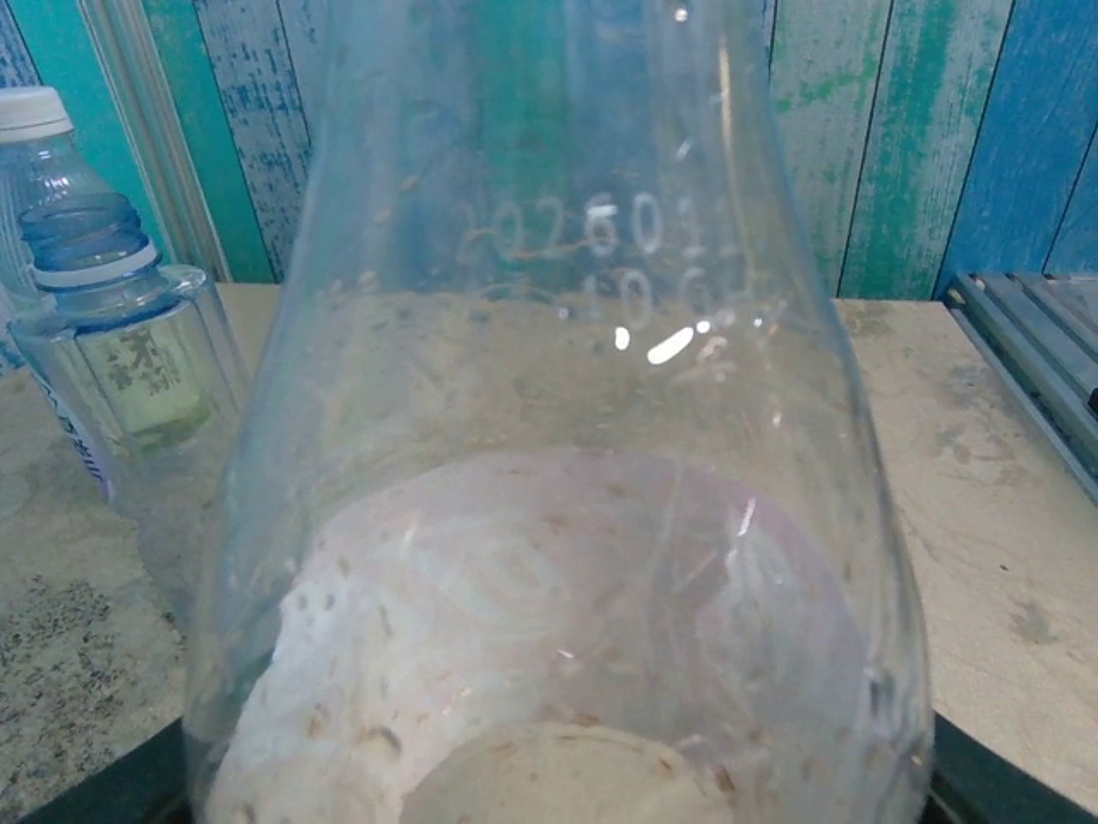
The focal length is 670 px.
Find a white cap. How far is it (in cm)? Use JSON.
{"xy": [31, 110], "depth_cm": 27.9}
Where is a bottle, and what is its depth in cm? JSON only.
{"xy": [131, 356], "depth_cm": 19.0}
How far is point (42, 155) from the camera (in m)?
0.289
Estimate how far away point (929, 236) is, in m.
0.566
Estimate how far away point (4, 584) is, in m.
0.318
